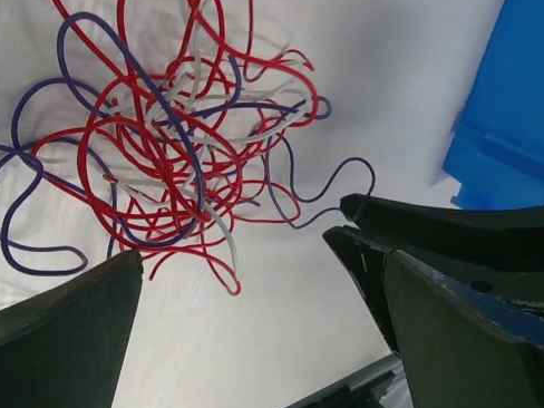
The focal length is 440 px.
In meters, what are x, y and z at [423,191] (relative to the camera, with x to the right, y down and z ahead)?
(0.144, -0.012, 0.419)

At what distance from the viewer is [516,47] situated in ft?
1.10

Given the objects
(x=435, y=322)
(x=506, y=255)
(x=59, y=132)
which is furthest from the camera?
(x=506, y=255)

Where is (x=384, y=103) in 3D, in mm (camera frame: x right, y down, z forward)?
(75, -68, 295)

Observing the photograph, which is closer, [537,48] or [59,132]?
[59,132]

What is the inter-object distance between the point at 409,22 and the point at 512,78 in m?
0.13

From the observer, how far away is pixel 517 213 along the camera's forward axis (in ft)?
0.76

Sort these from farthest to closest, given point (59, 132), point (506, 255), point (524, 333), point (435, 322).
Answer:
point (506, 255) > point (59, 132) > point (435, 322) > point (524, 333)

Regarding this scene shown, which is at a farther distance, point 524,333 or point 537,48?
point 537,48

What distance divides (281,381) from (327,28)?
1.095ft

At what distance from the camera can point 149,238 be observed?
0.21m

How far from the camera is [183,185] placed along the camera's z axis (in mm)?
198

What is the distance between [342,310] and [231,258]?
0.21m

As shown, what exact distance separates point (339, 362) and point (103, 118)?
43.8cm

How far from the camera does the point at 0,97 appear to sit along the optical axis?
141 millimetres

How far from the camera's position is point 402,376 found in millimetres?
782

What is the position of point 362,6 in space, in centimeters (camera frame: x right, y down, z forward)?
(4.8, -10.5, 23.3)

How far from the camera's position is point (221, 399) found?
362mm

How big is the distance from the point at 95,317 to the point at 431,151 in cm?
34.2

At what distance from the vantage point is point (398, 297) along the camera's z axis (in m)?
0.13

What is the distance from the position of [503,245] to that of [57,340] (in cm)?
21.4

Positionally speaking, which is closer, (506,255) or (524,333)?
(524,333)

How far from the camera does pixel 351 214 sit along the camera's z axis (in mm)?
258
